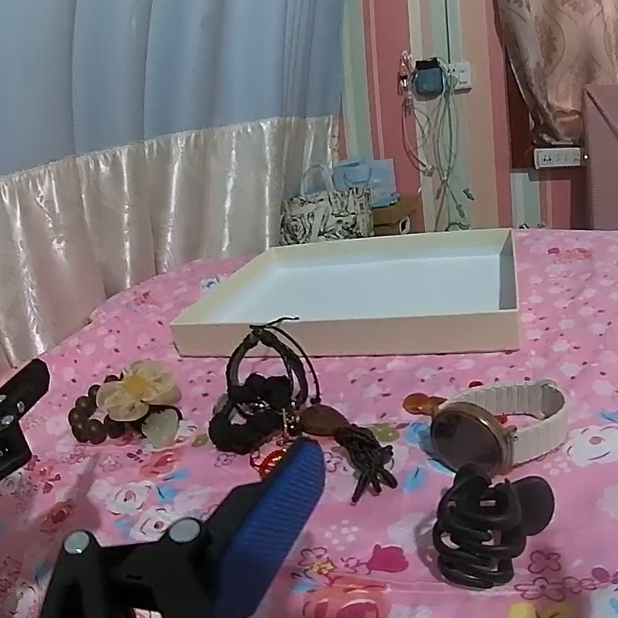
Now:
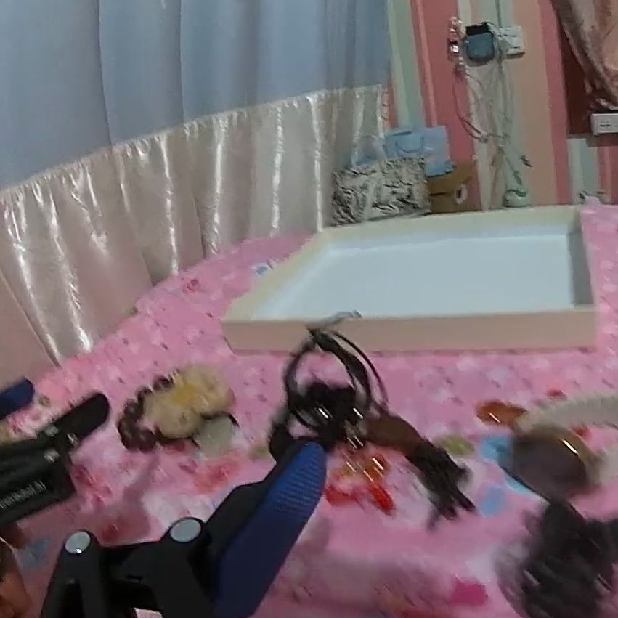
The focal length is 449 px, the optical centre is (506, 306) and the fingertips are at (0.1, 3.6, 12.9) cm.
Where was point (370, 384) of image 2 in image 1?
[306, 380]
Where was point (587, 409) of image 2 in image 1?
[505, 398]
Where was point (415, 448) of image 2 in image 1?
[344, 432]
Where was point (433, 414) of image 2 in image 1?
[364, 406]
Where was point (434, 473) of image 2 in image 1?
[362, 454]
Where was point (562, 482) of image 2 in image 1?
[480, 463]
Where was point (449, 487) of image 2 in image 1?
[375, 467]
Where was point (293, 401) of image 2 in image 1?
[234, 394]
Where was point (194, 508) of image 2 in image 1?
[140, 493]
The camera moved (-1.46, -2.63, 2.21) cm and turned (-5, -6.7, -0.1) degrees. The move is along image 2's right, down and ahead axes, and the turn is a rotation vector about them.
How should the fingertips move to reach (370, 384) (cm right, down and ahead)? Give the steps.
Same point in image 1: (306, 380)
Lens distortion: large, but it has little effect on this depth
Without the rotation = (306, 380) rotated by (5, 6.7, 0.1) degrees = (368, 338)
Shift in y = 338 − 384 = -46 px
Pixels from centre = 338 − 306 = 32 px
Depth = (focal length × move down − pixels from centre × move ahead) ÷ shift = (449 × (-2.63) − 32 × 2.21) ÷ (-46) = (-1180.87 − 70.72) ÷ (-46) = -1251.59 ÷ (-46) = 27.2 cm
Right of the camera ≈ -8.6 cm
Down from the camera ≈ 5.0 cm
From the fingertips = (right, down, depth) − fingertips = (-8.6, 5.0, 27.2) − (0.1, 3.6, 12.9) = (-8.7, 1.4, 14.3) cm
Is that point where the fingertips would close? no
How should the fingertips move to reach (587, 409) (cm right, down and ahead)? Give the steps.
Same point in image 1: (505, 398)
Lens distortion: small
Without the rotation = (505, 398) rotated by (5, 6.7, 0.1) degrees = (557, 358)
Shift in y = 358 − 409 = -51 px
Pixels from centre = 358 − 306 = 52 px
Depth = (focal length × move down − pixels from centre × move ahead) ÷ shift = (449 × (-2.63) − 52 × 2.21) ÷ (-51) = (-1180.87 − 114.92) ÷ (-51) = -1295.79 ÷ (-51) = 25.4 cm
Right of the camera ≈ 4.7 cm
Down from the camera ≈ 6.0 cm
From the fingertips = (right, down, depth) − fingertips = (4.7, 6.0, 25.4) − (0.1, 3.6, 12.9) = (4.6, 2.4, 12.5) cm
Is that point where the fingertips would close? no
